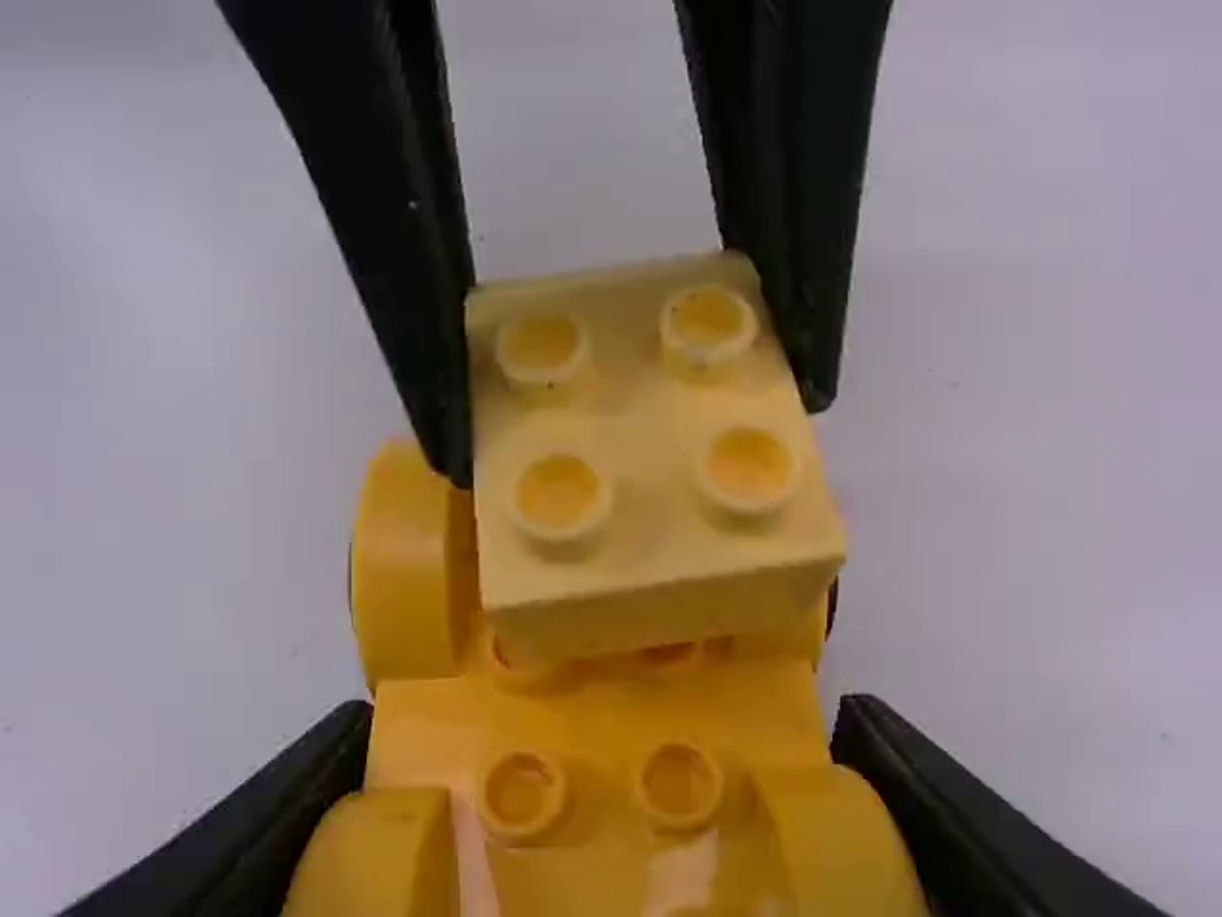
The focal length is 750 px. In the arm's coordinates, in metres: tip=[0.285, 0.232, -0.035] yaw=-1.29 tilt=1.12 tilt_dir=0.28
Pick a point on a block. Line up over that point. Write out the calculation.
Block: pixel (650, 449)
Spot straight below the gripper: (618, 742)
Gap right in the picture ~ 0.004 m
Gap up in the picture ~ 0.012 m
Picture right, in the arm's axes = (cos(yaw), sin(yaw)) = (cos(-1.29), sin(-1.29)) = (0.277, -0.961)
Picture up, in the arm's axes = (-sin(yaw), cos(yaw)) = (0.961, 0.277)
Move = gap right * picture right + gap up * picture up = 0.004 * (0.277, -0.961) + 0.012 * (0.961, 0.277) = (0.013, -0.001) m
New position = tip + move = (0.285, 0.232) + (0.013, -0.001) = (0.298, 0.231) m
Length of the move = sqrt(0.013**2 + (-0.001)**2) = 0.013 m
Lined up before the move (within 0.02 m)? 0.013 < 0.02, so yes
